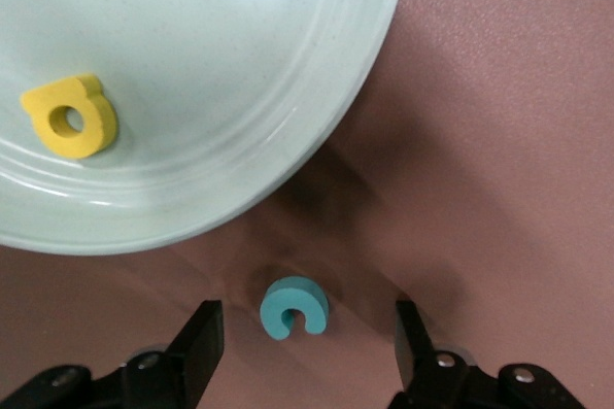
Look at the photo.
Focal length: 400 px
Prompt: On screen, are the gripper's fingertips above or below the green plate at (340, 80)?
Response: below

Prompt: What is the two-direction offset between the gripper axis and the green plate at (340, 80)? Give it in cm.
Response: right 1.2, up 8.9

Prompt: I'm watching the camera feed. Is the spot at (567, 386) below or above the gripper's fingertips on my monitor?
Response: below

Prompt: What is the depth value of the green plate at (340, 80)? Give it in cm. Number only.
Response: 10.2

